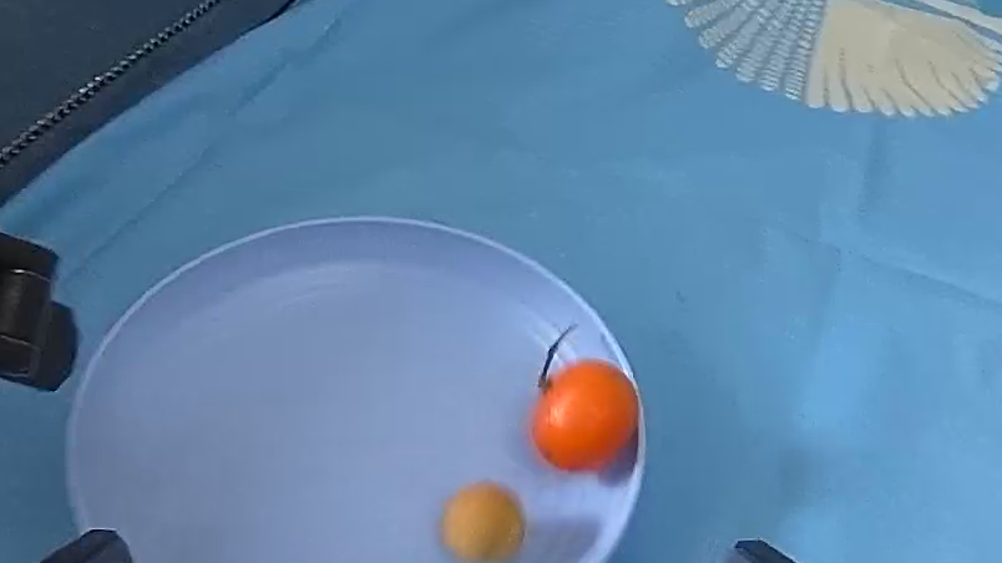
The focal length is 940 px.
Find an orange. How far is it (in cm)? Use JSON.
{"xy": [586, 414], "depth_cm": 29.9}
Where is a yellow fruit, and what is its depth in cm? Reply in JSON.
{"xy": [484, 522], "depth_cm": 28.2}
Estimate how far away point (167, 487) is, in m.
0.309
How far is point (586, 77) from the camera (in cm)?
47.9
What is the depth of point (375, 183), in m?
0.429
